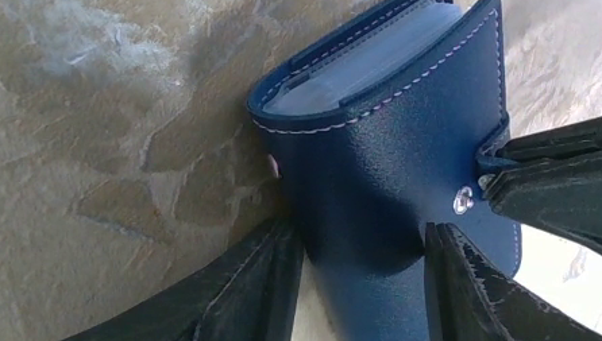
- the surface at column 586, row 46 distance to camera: 0.24 m
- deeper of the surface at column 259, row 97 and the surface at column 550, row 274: the surface at column 550, row 274
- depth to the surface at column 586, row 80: 0.26 m
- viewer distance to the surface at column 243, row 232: 0.15 m
